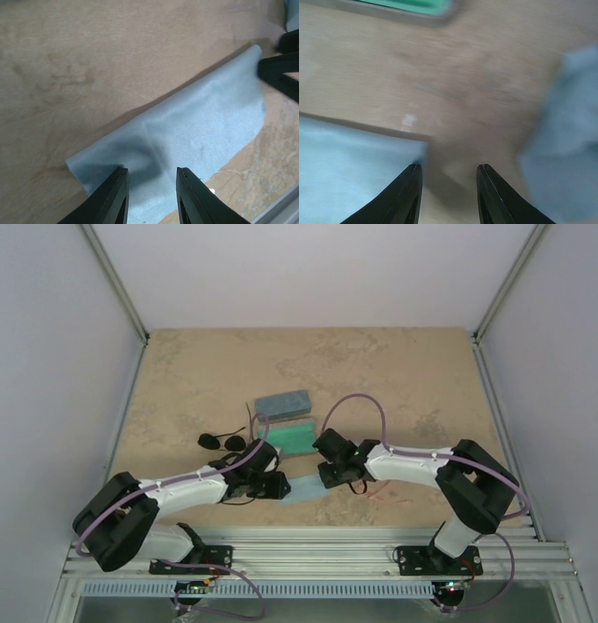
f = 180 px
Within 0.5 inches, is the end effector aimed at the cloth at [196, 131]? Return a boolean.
False
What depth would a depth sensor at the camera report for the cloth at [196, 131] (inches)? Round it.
~5 inches.
